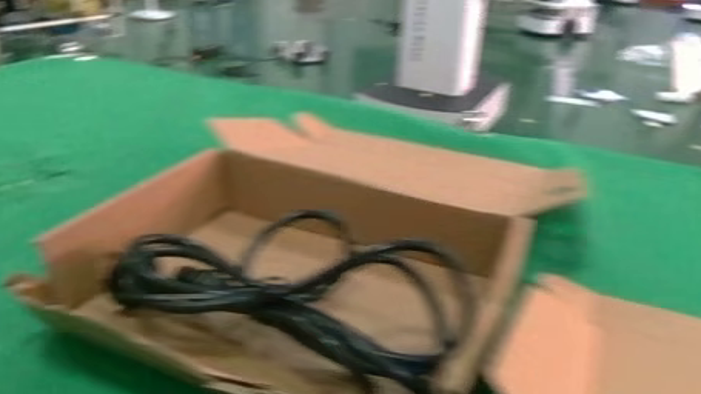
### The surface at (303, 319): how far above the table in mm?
38 mm.

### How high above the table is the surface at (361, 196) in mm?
41 mm.

